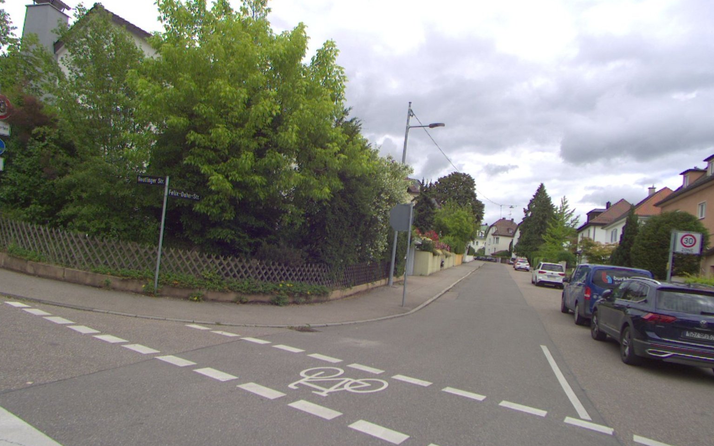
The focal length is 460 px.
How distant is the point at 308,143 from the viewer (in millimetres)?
11742

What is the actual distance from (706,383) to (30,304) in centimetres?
1203

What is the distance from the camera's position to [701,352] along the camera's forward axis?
7975 mm

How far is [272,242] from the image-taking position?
12.4 m

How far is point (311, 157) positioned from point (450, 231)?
4936cm

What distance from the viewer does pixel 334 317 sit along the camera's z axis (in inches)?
441

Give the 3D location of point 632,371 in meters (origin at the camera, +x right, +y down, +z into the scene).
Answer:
(5.03, 2.62, 8.43)

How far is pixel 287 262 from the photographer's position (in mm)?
12179

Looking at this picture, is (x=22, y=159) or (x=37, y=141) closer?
(x=22, y=159)

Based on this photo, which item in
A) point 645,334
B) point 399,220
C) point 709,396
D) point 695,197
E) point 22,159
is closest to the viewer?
point 709,396

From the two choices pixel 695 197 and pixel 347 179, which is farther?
pixel 695 197

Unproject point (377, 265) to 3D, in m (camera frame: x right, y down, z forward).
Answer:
(0.79, 1.65, 18.59)

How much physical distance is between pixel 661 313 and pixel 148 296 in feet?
34.0

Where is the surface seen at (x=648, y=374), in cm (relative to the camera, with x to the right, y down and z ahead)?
(522, 263, 828)

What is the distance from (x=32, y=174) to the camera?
11.5 metres

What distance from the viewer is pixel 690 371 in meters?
9.17

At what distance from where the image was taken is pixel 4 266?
1074 centimetres

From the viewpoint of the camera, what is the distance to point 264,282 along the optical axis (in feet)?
38.4

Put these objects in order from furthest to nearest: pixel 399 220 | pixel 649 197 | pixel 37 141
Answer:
pixel 649 197 > pixel 399 220 > pixel 37 141

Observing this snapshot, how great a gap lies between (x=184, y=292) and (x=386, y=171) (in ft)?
30.0

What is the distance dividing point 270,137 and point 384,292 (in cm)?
864

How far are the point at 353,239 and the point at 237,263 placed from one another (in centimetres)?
467
